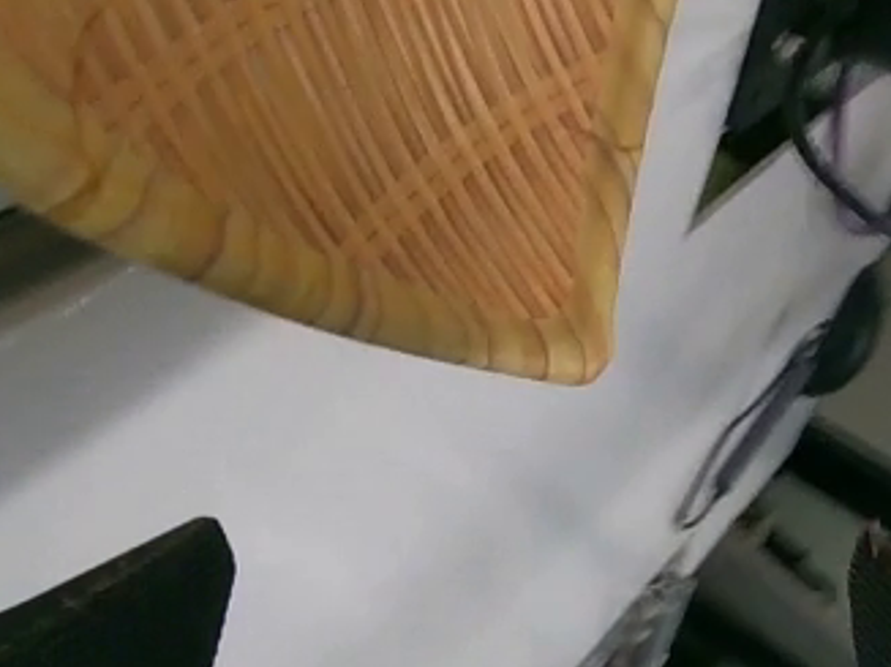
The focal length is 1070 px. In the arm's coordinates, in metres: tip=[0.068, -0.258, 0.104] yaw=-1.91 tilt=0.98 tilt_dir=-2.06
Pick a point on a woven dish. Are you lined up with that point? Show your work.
Woven dish: at (298, 25)
Going straight down, the gripper lands at: (83, 250)
Error right in the picture ≈ 0.042 m
Error up in the picture ≈ 0.025 m
Picture right, in the arm's axes = (cos(yaw), sin(yaw)) = (cos(-1.91), sin(-1.91)) = (-0.333, -0.943)
Picture up, in the arm's axes = (-sin(yaw), cos(yaw)) = (0.943, -0.333)
Move = error right × picture right + error up × picture up = 0.042 × (-0.333, -0.943) + 0.025 × (0.943, -0.333) = (0.010, -0.048) m
Goal = tip + move = (0.068, -0.258) + (0.010, -0.048) = (0.078, -0.306) m
Distance to move = √(0.010² + (-0.048)²) = 0.049 m
Lined up (within 0.02 m)? 0.049 ≥ 0.02, so no
